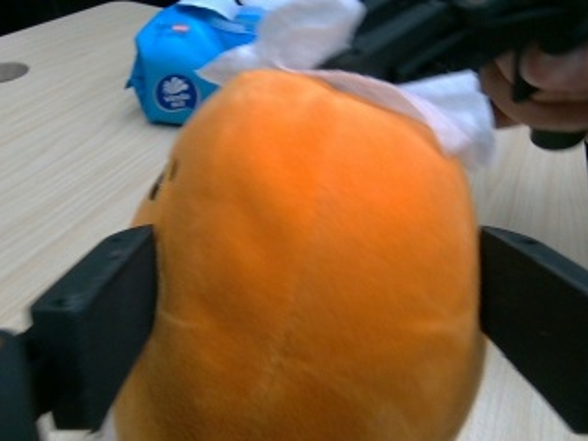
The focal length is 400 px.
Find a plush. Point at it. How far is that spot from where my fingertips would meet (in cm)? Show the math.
Where the fingertips would meet: pixel (313, 247), depth ≈ 11.4 cm
Plush: pixel (315, 342), depth ≈ 7.4 cm
Forward = object depth - fingertip depth = 7.4 - 11.4 = -4.0 cm
Right of the fingertips ≈ -0.3 cm
Down from the fingertips ≈ 1.5 cm
Total distance = √(forward² + right² + down²) = √((-4.0)² + (-0.3)² + 1.5²) = 4.3 cm
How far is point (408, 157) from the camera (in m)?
0.080
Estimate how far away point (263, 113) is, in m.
0.081
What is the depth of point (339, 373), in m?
0.074
